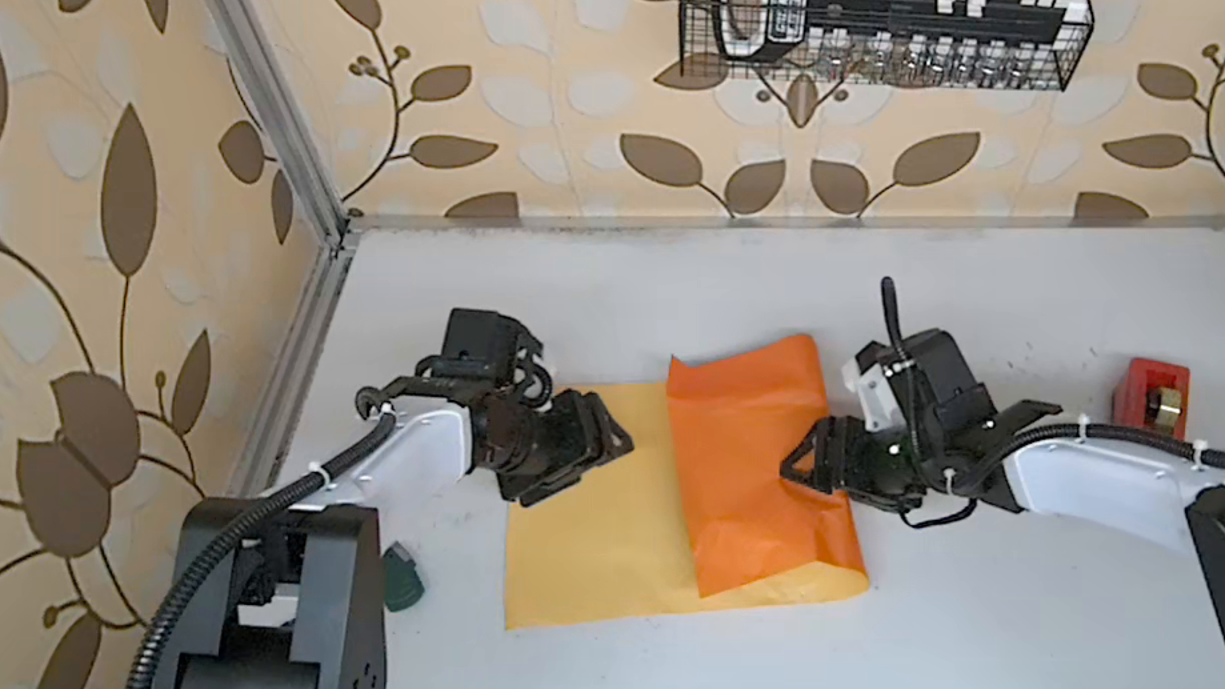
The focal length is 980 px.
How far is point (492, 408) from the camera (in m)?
0.71
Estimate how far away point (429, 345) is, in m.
0.76
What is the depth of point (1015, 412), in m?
0.75
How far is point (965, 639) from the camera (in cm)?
90.6
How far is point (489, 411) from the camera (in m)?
0.70
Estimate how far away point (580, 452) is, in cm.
83.1
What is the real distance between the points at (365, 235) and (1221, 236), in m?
1.07
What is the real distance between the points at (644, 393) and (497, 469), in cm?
29.1
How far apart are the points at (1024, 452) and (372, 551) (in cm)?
42.1
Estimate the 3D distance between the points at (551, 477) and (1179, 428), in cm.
61.0
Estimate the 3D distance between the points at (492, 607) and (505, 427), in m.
0.26
